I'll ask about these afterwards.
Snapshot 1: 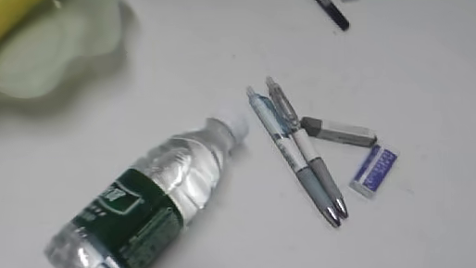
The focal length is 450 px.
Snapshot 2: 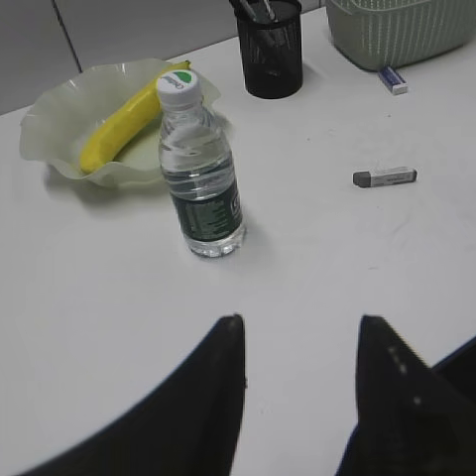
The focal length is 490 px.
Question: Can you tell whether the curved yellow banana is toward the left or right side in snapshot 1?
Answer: left

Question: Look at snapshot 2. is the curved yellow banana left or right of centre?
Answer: left

